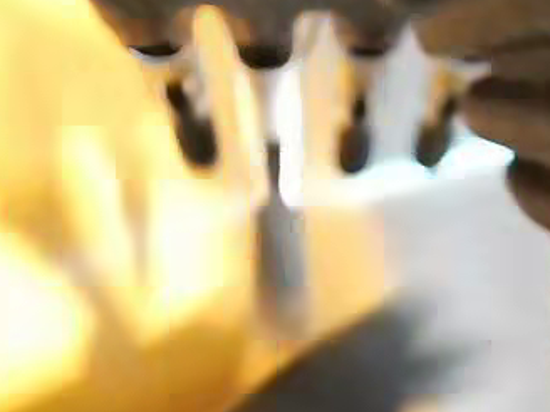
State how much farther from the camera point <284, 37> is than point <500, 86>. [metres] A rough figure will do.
approx. 0.03m
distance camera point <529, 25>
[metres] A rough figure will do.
approx. 0.06m
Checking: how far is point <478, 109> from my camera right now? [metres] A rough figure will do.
approx. 0.08m
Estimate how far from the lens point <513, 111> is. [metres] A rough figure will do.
approx. 0.08m
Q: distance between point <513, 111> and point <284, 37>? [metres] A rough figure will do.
approx. 0.05m
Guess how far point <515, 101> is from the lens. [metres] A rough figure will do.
approx. 0.08m
